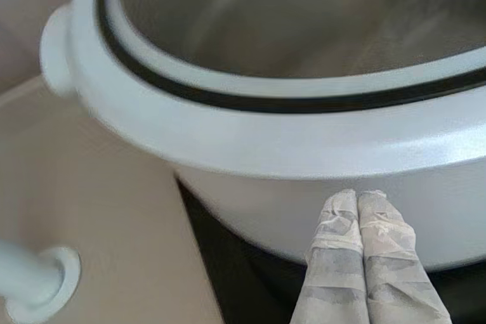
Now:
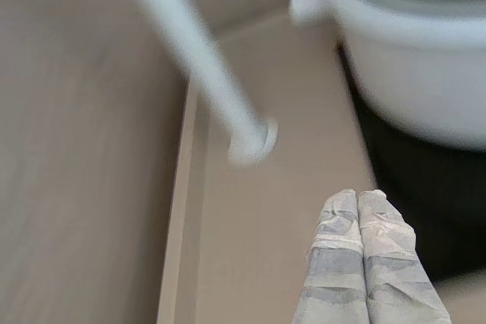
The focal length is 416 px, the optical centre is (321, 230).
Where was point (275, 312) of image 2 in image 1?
out of view
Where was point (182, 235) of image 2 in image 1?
out of view
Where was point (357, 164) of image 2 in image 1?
[212, 313]
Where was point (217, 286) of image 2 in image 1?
out of view
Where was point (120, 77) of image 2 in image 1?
out of view
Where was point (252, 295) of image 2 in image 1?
out of view
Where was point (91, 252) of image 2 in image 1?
out of view
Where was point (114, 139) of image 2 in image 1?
out of view
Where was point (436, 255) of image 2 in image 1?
out of view
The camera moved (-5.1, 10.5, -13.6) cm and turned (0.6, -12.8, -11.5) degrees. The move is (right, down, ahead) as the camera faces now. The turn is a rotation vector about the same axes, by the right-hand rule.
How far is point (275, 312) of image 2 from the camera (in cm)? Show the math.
Match in image 1: out of view, so can't triangulate
Depth ≈ 32.6 cm
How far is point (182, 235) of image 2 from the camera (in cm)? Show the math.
Match in image 1: out of view, so can't triangulate
Depth ≈ 36.8 cm
